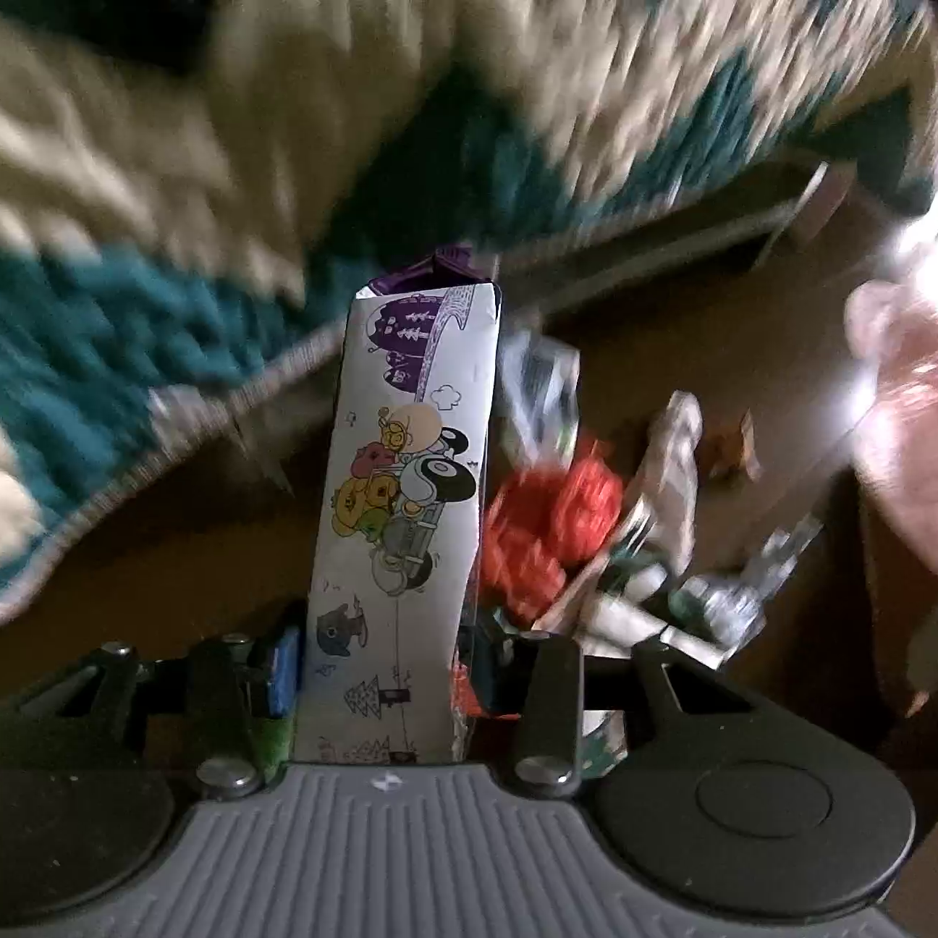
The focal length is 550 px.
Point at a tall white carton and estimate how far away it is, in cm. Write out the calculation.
Position in the image: (413, 507)
Edge pixels: (320, 515), (478, 529)
Apparent size = sqrt((478 - 320)^2 + (529 - 515)^2) = 159 px
Real size ≈ 3.6 cm
Distance = focal length * real size / apparent size = 550 * 3.6 / 159 = 12.5 cm
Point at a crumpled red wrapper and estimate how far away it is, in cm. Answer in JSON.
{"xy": [551, 522], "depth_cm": 36.1}
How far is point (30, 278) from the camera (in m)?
0.123
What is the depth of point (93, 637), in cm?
39.5
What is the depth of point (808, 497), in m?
0.389
